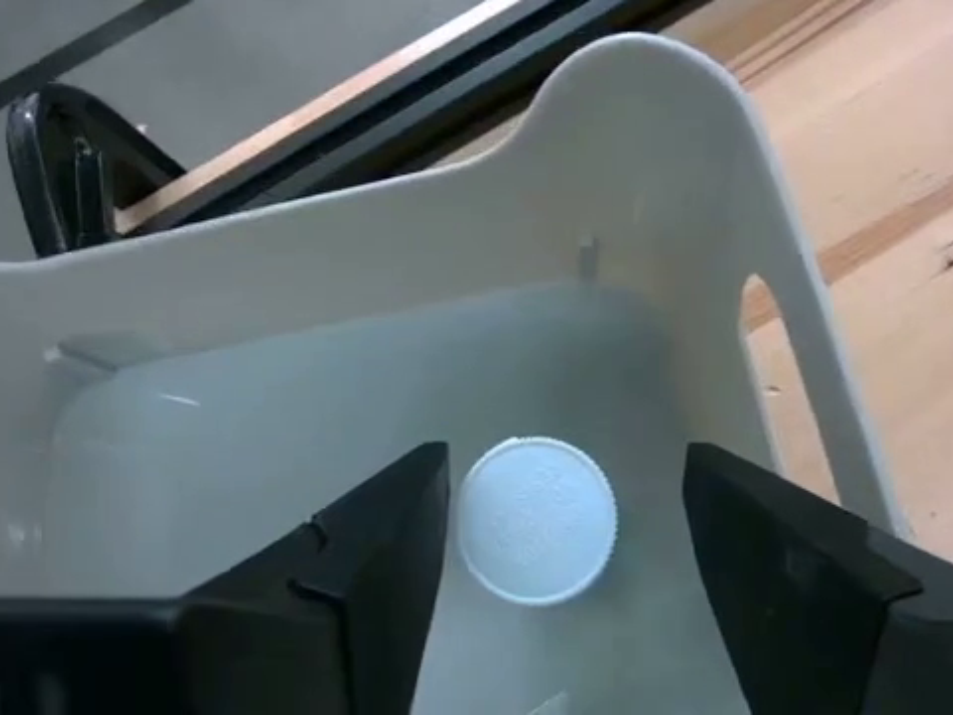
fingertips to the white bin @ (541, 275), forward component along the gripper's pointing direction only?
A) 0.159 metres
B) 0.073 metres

B

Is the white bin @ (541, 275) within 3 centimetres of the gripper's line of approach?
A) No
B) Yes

B

